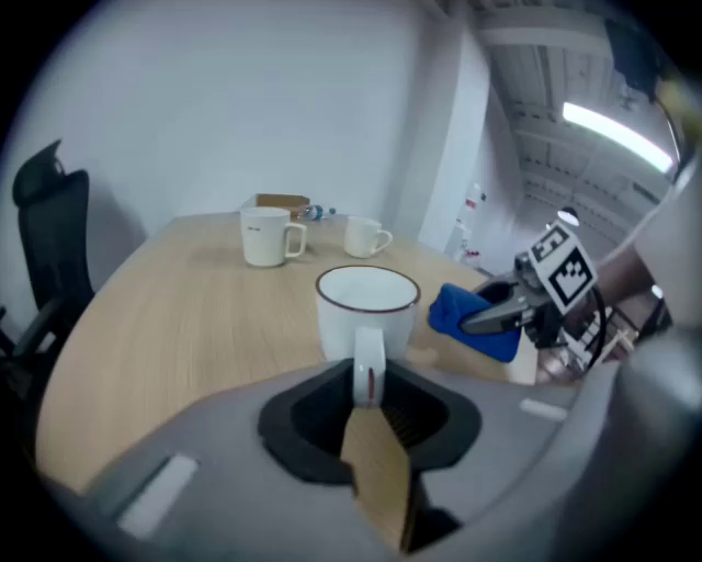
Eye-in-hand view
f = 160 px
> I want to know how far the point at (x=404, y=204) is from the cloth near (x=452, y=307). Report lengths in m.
1.059 m
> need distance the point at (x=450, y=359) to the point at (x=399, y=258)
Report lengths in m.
0.325 m
